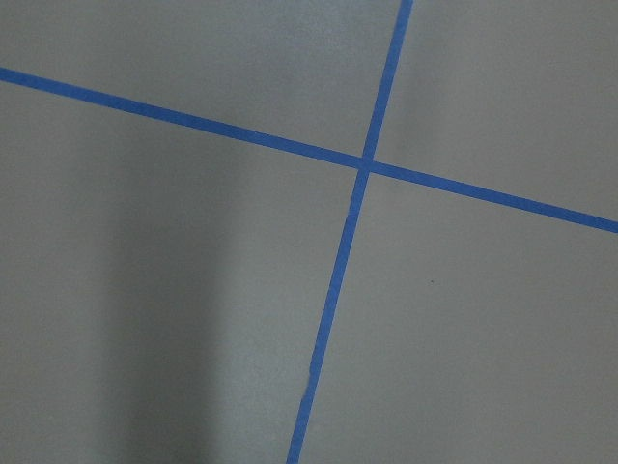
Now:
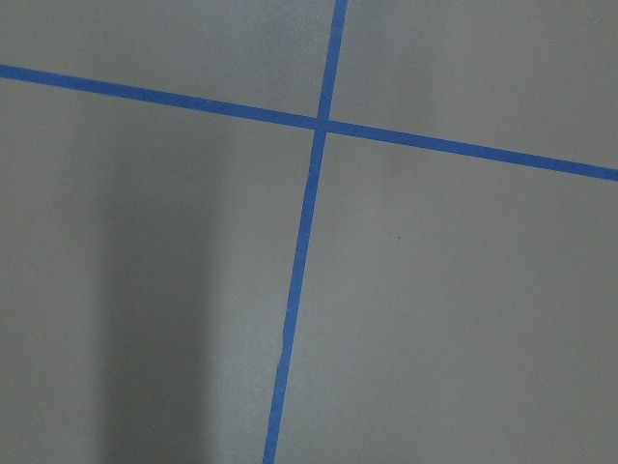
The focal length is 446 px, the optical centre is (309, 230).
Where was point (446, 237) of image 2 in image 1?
[479, 285]
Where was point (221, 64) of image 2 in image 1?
[271, 97]
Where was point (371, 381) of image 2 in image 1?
[393, 422]
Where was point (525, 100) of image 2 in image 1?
[568, 155]
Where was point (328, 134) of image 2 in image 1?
[372, 174]
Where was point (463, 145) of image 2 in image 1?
[504, 196]
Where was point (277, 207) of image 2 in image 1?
[315, 243]
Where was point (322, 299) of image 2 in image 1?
[351, 337]
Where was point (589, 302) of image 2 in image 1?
[613, 359]
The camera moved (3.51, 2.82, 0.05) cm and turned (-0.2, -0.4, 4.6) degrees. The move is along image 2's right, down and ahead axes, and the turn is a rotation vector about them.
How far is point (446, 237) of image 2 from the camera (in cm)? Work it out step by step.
Same point in image 1: (479, 285)
Lens distortion: small
With the camera's turn undone = (479, 285) rotated by (0.2, 0.4, -4.6) degrees = (486, 270)
Shift in x = 486 − 446 = 40 px
Pixels from centre = 486 − 309 = 177 px
Depth = (focal length × move right − pixels from centre × move ahead) ÷ shift = (446 × 3.51 − 177 × 0.05) ÷ 40 = (1565.46 − 8.85) ÷ 40 = 1556.61 ÷ 40 = 38.9 cm
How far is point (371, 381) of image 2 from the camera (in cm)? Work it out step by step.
Same point in image 1: (393, 422)
Lens distortion: small
With the camera's turn undone = (393, 422) rotated by (0.2, 0.4, -4.6) degrees = (411, 413)
Shift in x = 411 − 371 = 40 px
Pixels from centre = 411 − 309 = 102 px
Depth = (focal length × move right − pixels from centre × move ahead) ÷ shift = (446 × 3.51 − 102 × 0.05) ÷ 40 = (1565.46 − 5.1) ÷ 40 = 1560.36 ÷ 40 = 39.0 cm
